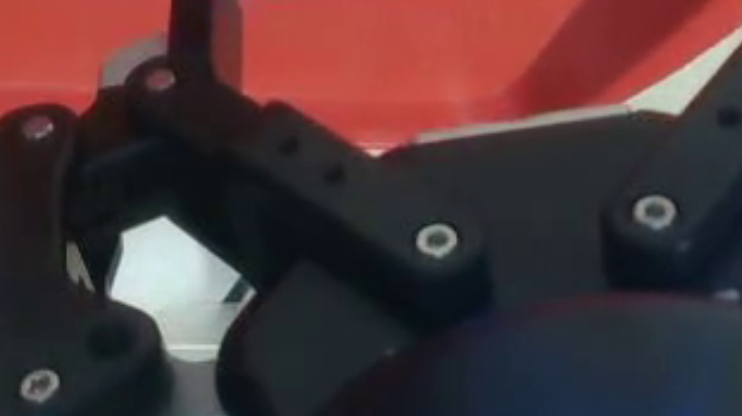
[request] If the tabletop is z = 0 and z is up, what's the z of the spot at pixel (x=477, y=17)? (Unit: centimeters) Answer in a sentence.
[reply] It's 0.0cm up.
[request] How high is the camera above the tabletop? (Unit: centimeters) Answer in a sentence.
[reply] It's 25.3cm up.
